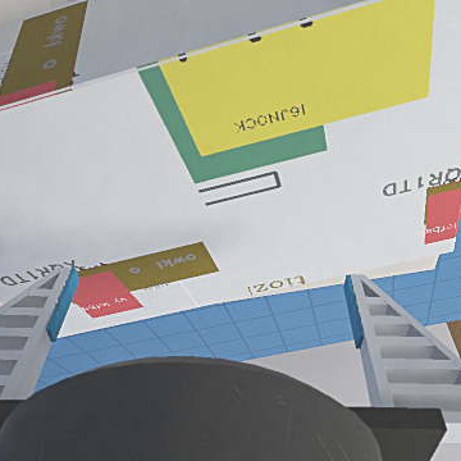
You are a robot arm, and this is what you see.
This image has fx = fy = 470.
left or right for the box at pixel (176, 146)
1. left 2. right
1.
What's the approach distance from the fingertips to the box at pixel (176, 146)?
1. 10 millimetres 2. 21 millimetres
2.
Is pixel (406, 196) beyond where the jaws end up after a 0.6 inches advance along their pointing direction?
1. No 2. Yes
2.
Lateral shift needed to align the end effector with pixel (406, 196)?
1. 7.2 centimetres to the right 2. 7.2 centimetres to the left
1.
